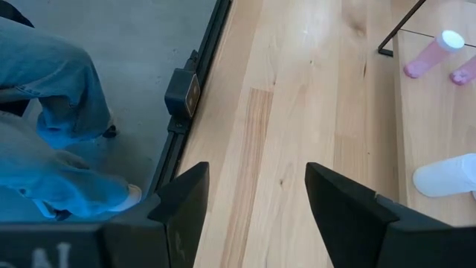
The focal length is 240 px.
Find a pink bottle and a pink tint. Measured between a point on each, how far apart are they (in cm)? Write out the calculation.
Pink bottle: pixel (447, 44), depth ≈ 27.3 cm
Pink tint: pixel (433, 54), depth ≈ 29.0 cm
Offset in the image plane ≈ 0.6 cm
Depth offset = 29.0 - 27.3 = 1.7 cm
Distance = √(offset in the image plane² + depth offset²) = √(0.6² + 1.7²) = 1.8 cm
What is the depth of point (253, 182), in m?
0.30
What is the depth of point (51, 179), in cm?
58.4
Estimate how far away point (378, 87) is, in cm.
37.0
